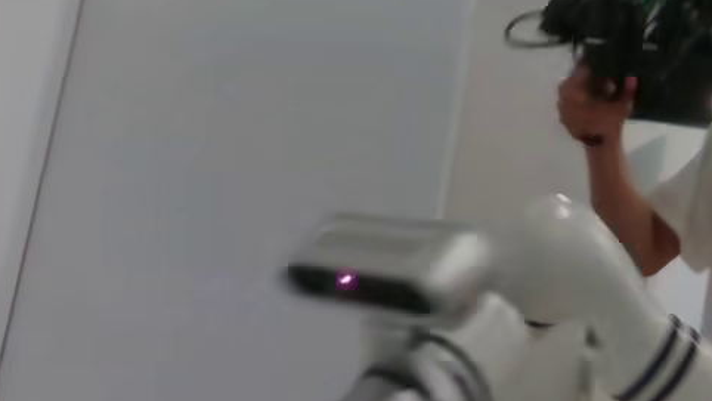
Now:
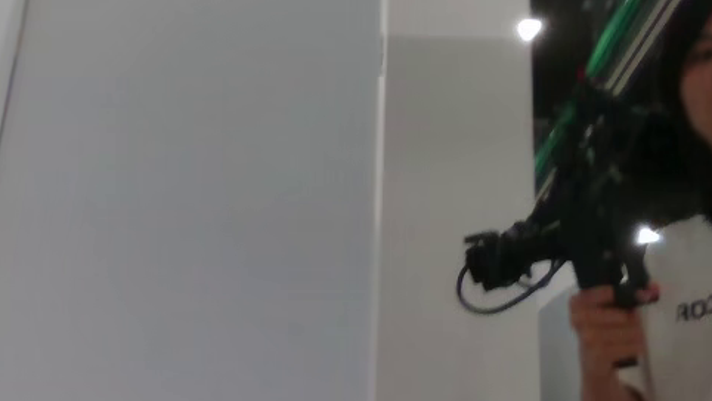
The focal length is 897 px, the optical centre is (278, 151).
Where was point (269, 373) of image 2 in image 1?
[347, 199]
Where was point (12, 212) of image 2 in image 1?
[108, 22]
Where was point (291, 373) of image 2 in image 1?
[368, 201]
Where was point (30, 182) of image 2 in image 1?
out of view
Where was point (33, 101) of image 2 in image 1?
out of view
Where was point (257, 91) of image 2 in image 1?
out of view
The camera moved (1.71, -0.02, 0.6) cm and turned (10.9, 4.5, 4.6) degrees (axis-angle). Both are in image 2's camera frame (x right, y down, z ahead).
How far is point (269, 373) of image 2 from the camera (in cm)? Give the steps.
Match in image 1: (347, 199)
Lens distortion: small
Without the rotation = (347, 199) rotated by (-10.9, -4.5, -4.6) degrees = (288, 370)
Disparity in x = 288 - 269 = 19 px
Pixels from centre = 288 - 278 = 10 px
Depth = (focal length × move right - pixels from centre × move ahead) / disparity = (897 × 1.71 - 10 × 0.6) / 19 = (1533.87 - 6) / 19 = 1527.87 / 19 = 80.4 cm
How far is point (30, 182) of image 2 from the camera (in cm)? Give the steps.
Match in image 1: out of view, so can't triangulate
Estimated depth ≈ 87.3 cm
